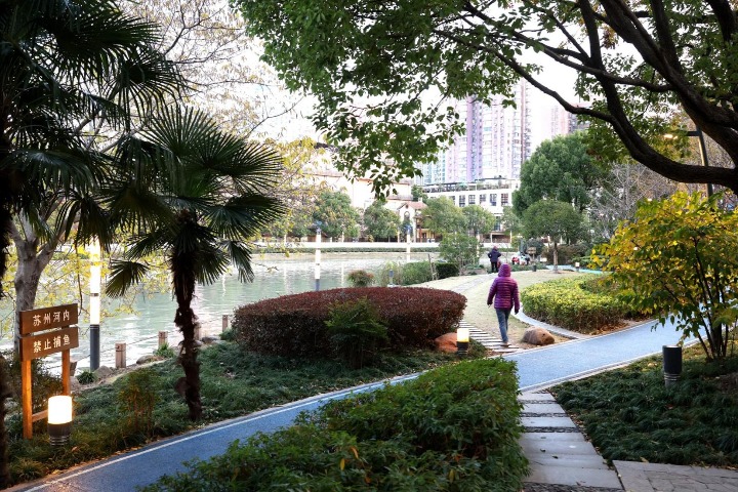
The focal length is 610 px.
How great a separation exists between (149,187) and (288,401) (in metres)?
3.82

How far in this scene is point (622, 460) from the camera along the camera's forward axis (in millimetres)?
5410

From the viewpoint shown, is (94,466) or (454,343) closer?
(94,466)

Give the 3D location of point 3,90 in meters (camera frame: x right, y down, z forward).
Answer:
(-2.91, -1.24, 4.88)

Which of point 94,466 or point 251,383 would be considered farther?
point 251,383

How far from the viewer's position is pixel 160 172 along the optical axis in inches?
239

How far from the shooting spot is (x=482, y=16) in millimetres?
6906

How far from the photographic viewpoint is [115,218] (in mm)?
5652

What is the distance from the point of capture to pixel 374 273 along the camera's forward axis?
31.8 metres

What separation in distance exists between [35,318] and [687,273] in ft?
25.0

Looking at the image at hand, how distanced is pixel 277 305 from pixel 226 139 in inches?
188

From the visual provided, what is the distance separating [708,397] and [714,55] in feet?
13.7

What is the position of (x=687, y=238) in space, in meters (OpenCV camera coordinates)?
(3.78, -0.09, 7.27)

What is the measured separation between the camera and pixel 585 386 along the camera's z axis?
8258 mm

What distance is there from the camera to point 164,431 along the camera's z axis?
6.91 m

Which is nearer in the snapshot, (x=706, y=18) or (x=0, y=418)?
(x=0, y=418)

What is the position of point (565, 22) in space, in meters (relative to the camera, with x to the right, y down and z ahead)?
(2.81, -3.20, 8.76)

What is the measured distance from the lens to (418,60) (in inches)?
270

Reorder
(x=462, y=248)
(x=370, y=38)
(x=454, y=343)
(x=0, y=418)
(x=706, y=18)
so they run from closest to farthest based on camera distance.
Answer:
(x=0, y=418) < (x=370, y=38) < (x=706, y=18) < (x=454, y=343) < (x=462, y=248)

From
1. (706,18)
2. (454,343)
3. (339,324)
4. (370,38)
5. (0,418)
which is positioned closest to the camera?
(0,418)

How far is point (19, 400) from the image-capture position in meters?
7.54

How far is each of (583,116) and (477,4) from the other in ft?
7.74

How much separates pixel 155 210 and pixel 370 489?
12.3ft
